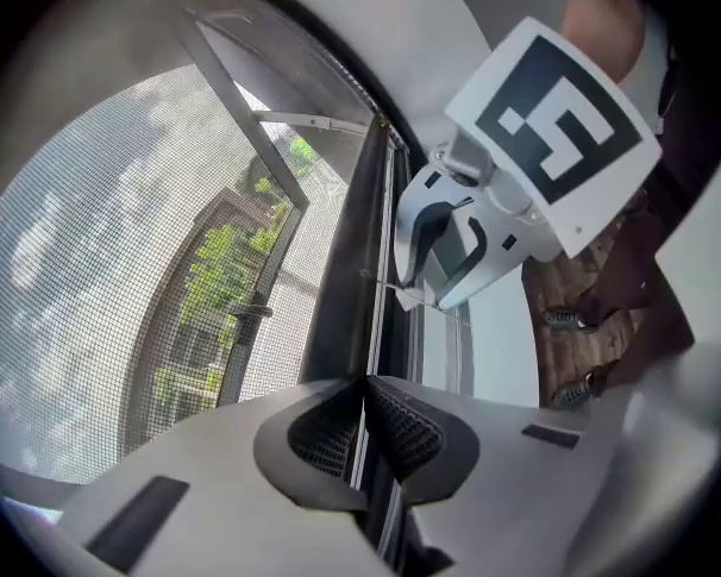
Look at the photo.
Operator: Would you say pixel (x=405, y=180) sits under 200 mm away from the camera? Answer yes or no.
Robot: No
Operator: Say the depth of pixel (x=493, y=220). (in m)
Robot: Looks like 0.092 m.
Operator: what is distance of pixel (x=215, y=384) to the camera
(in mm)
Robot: The depth is 282 mm.
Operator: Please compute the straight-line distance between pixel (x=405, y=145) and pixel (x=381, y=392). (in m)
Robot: They're about 0.488 m apart.
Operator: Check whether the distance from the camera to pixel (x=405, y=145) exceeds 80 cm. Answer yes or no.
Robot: No
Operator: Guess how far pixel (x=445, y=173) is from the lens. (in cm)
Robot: 9.8 cm.
